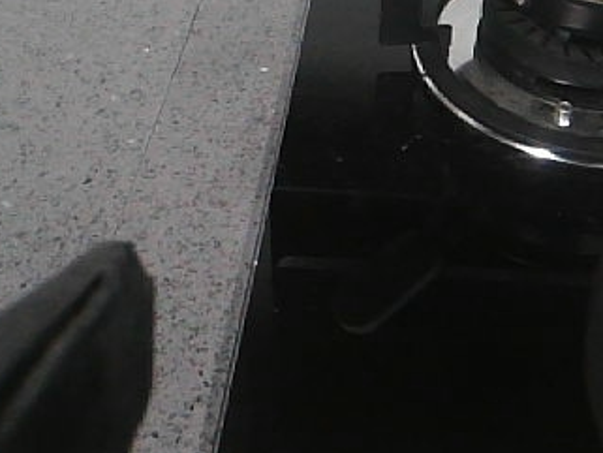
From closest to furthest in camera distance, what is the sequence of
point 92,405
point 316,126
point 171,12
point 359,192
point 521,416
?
point 92,405 → point 521,416 → point 359,192 → point 316,126 → point 171,12

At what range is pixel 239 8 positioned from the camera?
507 millimetres

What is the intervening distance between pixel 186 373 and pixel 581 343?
14.6 cm

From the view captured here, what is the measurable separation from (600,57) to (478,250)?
112mm

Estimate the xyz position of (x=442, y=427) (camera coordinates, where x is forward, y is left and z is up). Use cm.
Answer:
(32.7, -4.9, -6.9)

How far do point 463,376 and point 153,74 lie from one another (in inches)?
8.93

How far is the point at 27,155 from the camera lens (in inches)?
16.94

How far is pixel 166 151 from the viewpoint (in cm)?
43.0

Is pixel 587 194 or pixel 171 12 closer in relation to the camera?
pixel 587 194

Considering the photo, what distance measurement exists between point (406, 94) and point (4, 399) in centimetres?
37.7

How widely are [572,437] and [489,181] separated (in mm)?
123

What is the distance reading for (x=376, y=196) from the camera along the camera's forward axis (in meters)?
0.400

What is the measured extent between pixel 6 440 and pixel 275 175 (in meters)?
0.329

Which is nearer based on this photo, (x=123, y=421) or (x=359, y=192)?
(x=123, y=421)

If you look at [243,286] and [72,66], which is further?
[72,66]

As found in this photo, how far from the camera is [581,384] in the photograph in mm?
335

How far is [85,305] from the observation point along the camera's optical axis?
0.100 meters

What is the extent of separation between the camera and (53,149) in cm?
43.3

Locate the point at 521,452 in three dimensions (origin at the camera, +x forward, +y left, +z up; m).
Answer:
(0.319, -0.074, -0.076)

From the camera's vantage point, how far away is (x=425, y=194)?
1.313 ft

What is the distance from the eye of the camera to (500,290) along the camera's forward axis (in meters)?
0.365

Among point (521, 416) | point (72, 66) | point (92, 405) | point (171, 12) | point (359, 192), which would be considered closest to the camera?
point (92, 405)

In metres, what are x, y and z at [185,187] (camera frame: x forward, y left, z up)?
(0.413, 0.051, 0.018)
